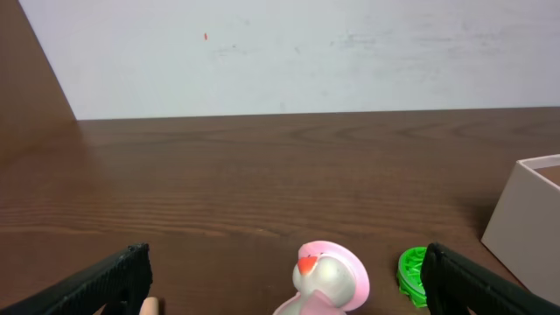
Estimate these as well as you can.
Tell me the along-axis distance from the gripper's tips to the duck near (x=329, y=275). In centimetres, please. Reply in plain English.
For the fingertips to be even with the duck near (x=329, y=275), the arm must advance 9.2 cm.

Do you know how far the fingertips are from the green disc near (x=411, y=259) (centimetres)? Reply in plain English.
The gap between the jaw tips and the green disc near (x=411, y=259) is about 21.1 cm.

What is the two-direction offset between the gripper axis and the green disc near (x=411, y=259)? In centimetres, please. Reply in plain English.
To center the green disc near (x=411, y=259) on the tool axis, the gripper moves 11.9 cm right and 12.5 cm down.

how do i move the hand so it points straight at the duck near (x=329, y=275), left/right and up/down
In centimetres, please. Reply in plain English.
The horizontal and vertical correction to target the duck near (x=329, y=275) is 3.8 cm right and 11.2 cm down.

